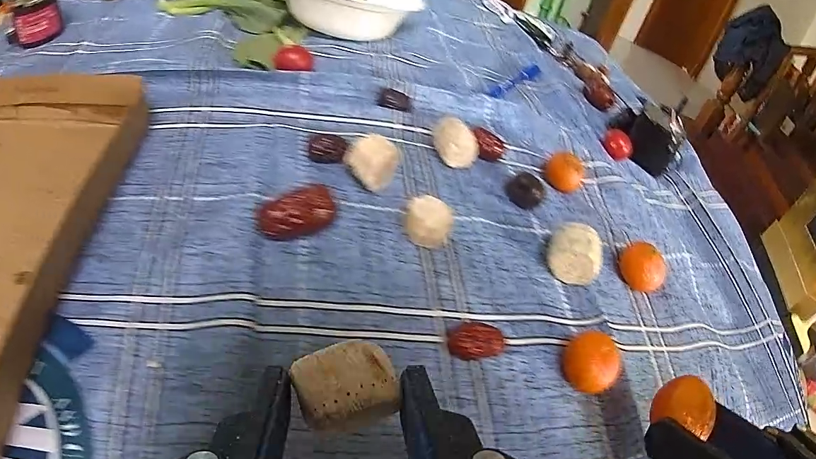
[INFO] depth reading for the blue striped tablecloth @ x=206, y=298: 8.1 inches.
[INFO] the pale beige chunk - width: 1.1 inches.
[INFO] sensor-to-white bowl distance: 13.1 inches.
